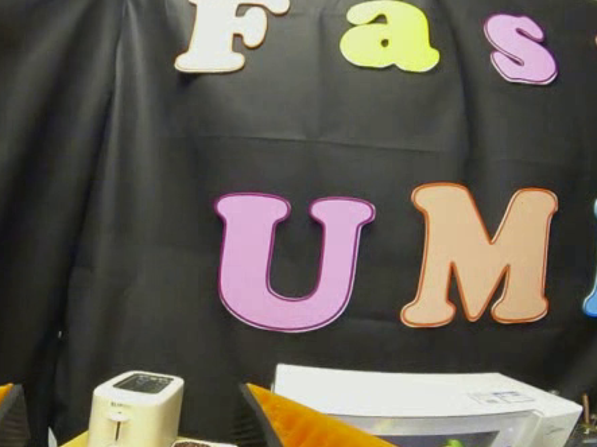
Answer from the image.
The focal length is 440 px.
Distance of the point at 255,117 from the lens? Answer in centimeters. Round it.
Approximately 88 centimeters

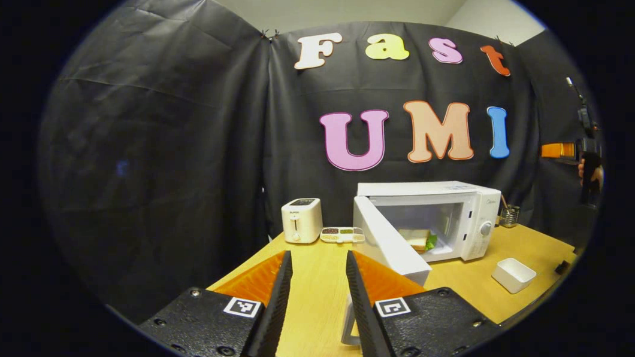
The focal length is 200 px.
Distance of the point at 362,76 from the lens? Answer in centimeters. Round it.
Approximately 76 centimeters

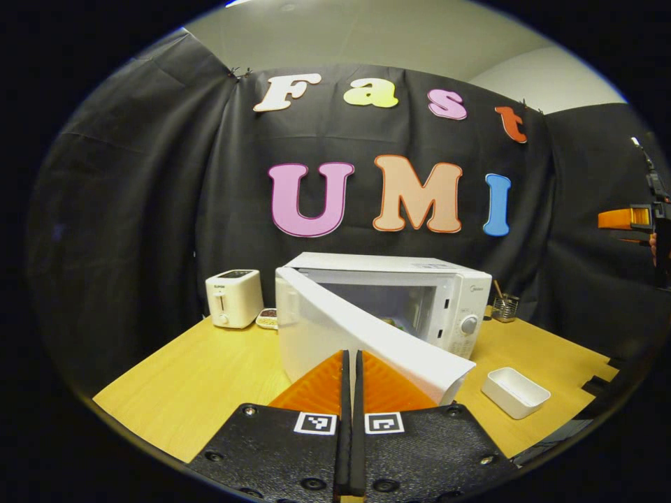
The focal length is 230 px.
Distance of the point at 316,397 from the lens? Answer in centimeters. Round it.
Approximately 8 centimeters

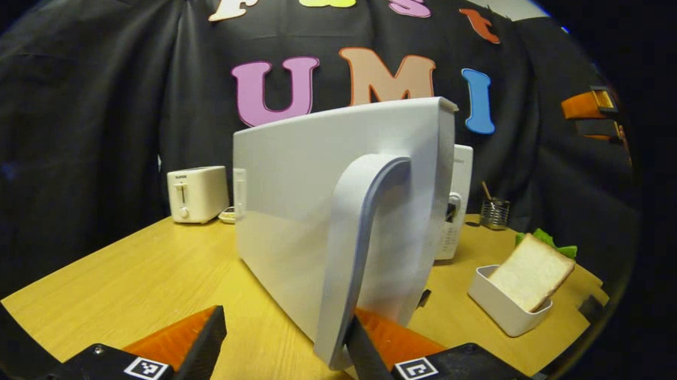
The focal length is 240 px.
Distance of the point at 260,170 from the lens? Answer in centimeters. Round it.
Approximately 25 centimeters

